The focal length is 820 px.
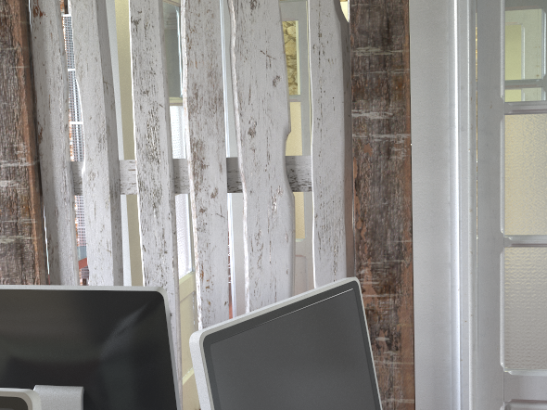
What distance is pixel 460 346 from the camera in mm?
2572

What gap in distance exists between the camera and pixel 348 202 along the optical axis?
2.66 metres

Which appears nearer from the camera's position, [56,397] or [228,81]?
[56,397]

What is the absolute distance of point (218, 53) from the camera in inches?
105

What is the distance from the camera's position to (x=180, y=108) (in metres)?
4.05

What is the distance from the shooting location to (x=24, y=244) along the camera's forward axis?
9.34 ft

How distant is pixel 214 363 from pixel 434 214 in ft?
4.68

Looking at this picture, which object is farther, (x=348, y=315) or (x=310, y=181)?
(x=310, y=181)

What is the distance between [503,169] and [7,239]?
1688mm

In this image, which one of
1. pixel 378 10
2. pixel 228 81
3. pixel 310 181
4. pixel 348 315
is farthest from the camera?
pixel 228 81

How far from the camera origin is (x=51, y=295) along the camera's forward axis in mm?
1628

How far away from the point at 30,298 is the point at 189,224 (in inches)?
100

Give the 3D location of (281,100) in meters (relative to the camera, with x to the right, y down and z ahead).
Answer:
(0.03, -0.34, 2.65)

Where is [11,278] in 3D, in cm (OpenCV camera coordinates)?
(-92, 26, 287)

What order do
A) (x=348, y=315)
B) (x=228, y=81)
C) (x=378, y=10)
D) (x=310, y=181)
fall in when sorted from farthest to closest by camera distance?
(x=228, y=81) → (x=310, y=181) → (x=378, y=10) → (x=348, y=315)

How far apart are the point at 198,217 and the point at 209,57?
0.53 meters

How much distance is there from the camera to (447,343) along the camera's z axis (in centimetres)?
260

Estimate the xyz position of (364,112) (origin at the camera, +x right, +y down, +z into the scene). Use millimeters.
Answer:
(284, -287, 2562)

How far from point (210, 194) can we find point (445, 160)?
771 mm

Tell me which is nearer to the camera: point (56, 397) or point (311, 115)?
point (56, 397)

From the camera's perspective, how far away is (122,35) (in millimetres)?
3069

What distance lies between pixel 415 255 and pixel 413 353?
12.6 inches

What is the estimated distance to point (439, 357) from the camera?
2.61 m
